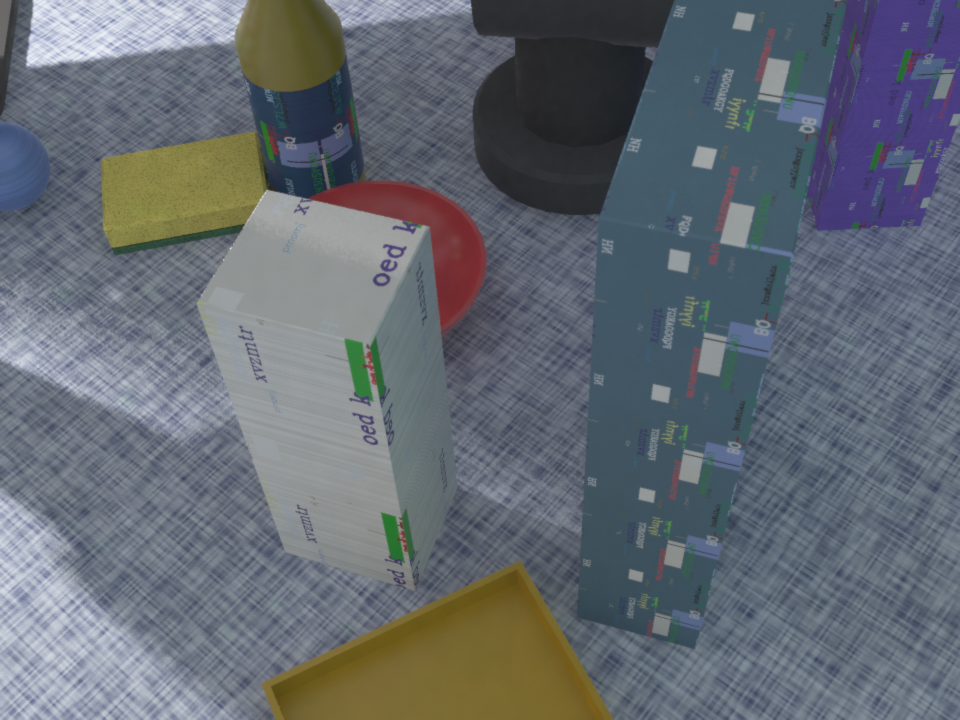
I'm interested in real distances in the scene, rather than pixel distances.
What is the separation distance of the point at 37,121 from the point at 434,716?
520mm

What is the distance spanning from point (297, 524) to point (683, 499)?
208 millimetres

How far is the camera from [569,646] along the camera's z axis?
1.880 feet

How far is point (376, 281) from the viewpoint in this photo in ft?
1.536

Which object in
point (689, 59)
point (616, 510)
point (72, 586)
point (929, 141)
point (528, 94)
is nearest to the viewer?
point (689, 59)

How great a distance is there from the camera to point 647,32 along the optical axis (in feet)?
2.187

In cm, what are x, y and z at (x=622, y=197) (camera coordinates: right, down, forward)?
(4.5, -5.1, 37.6)

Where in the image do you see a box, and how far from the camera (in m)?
(694, 297), 0.387 m

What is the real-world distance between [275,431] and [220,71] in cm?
42.7

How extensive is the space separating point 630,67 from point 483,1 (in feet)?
0.347

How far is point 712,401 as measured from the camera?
0.427 m

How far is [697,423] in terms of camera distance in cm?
44.0

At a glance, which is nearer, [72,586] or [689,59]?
[689,59]

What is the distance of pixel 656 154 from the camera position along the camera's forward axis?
15.23 inches

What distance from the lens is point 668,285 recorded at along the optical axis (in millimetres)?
386

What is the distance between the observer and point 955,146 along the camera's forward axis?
79.0 cm

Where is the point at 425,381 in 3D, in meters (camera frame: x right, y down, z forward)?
(-0.024, 0.010, 0.536)

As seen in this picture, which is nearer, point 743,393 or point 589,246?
point 743,393
